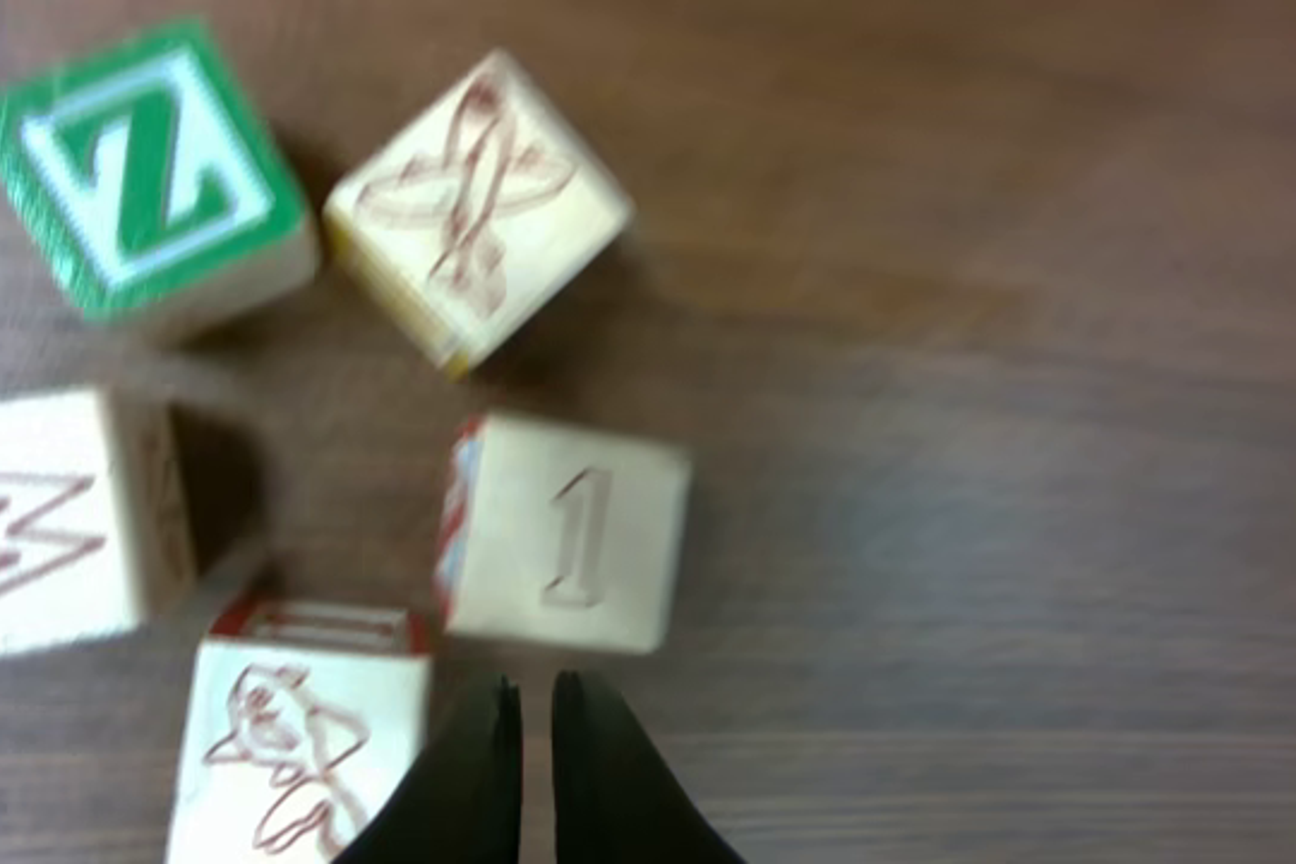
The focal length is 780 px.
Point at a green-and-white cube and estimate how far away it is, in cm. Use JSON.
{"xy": [152, 190], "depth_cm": 9.6}
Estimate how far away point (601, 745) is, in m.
0.07
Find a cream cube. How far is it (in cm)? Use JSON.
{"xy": [20, 493], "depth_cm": 9.3}
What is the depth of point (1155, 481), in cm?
16.7
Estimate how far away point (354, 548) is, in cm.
13.1
